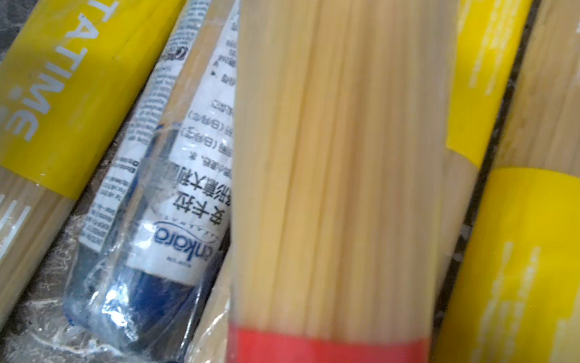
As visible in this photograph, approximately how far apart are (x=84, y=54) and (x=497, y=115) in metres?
0.20

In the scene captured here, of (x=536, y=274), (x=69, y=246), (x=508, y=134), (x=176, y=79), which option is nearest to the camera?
(x=536, y=274)

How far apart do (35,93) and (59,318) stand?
0.353ft

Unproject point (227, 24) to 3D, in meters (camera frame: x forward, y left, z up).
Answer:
(0.150, 0.027, 0.064)

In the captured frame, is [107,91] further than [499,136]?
Yes

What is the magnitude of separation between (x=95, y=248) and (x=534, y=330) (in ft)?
0.52

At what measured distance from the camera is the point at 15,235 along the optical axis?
0.16 m

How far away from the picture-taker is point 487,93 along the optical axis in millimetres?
127

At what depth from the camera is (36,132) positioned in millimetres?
165

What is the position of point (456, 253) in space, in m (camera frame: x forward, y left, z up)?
(0.122, -0.066, -0.027)

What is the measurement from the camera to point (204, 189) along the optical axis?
132 millimetres

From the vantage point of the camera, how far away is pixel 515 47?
5.29 inches

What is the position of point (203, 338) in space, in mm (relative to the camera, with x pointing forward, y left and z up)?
(120, 33, -57)

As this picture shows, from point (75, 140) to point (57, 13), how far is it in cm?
7.1

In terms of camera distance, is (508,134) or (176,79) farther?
(176,79)

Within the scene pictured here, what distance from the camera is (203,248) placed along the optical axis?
0.430 ft

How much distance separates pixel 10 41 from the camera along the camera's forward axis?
0.792 ft

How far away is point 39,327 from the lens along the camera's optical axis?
0.16 meters

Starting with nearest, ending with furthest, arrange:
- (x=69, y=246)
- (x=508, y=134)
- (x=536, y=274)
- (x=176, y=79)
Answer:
(x=536, y=274) → (x=508, y=134) → (x=176, y=79) → (x=69, y=246)

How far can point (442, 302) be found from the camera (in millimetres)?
118

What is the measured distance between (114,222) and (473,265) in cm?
13.7

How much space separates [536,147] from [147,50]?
0.632 feet

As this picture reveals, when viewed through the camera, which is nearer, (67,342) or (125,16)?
(67,342)
